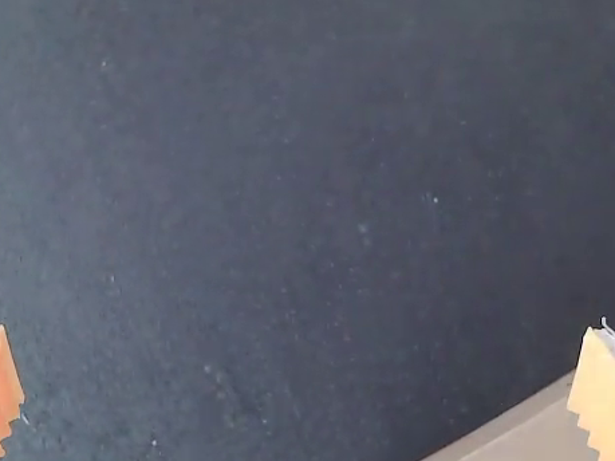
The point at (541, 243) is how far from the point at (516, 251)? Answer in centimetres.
1.2
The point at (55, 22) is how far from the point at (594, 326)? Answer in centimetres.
29.9
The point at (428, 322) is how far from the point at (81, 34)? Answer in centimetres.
22.0
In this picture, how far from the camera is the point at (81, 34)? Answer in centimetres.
34.9
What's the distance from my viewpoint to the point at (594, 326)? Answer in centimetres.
28.2
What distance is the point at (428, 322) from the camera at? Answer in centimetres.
29.1
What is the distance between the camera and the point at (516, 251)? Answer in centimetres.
29.5
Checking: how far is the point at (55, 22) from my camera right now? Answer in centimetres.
35.3
